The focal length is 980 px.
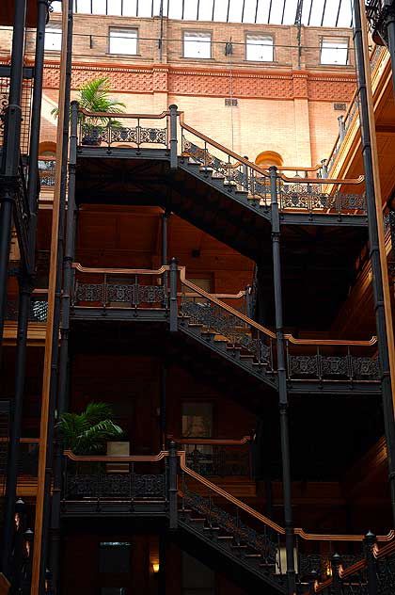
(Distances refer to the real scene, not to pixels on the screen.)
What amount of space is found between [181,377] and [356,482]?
574cm

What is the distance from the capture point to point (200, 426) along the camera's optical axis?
89.1 ft

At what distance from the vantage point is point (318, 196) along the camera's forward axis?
77.8ft

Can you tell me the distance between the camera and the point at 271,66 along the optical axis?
32188 mm

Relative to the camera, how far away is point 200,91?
31.5 metres

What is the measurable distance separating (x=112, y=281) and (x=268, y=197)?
5.74m

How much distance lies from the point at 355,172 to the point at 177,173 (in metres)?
4.81

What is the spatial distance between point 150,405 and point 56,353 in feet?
24.8

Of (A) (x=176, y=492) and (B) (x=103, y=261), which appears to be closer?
(A) (x=176, y=492)

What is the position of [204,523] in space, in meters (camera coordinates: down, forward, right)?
(4.63, 20.05, 0.14)

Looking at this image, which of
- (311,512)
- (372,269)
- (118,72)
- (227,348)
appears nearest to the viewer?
(372,269)

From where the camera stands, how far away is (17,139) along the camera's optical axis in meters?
12.5

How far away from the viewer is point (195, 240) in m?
28.4

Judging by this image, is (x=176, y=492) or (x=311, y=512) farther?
(x=311, y=512)

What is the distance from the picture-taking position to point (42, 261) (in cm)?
2645

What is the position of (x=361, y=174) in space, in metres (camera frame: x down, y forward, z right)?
(-3.16, 25.20, 4.22)

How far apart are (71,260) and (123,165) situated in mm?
3081

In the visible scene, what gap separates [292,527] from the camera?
19594 millimetres

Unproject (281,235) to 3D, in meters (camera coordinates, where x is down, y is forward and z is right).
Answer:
(-1.51, 24.03, 2.06)

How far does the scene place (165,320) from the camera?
866 inches

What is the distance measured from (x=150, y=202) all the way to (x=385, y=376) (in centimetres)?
1041

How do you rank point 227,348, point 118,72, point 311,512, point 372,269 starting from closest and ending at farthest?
point 372,269
point 227,348
point 311,512
point 118,72

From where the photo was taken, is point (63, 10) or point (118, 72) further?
point (118, 72)
